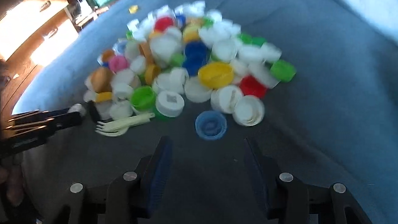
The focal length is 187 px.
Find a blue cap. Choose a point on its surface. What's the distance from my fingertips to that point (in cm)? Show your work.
Where the fingertips would meet: pixel (206, 144), depth ≈ 12.9 cm
Blue cap: pixel (211, 125), depth ≈ 18.2 cm
Ahead = object depth - fingertip depth = 18.2 - 12.9 = 5.3 cm
Right of the fingertips ≈ 0.5 cm
Down from the fingertips ≈ -0.5 cm
Total distance = sqrt(ahead^2 + right^2 + down^2) = sqrt(5.3^2 + 0.5^2 + (-0.5)^2) = 5.3 cm
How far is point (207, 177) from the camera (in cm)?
14.9
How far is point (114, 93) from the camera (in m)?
0.219
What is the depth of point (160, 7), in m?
0.479
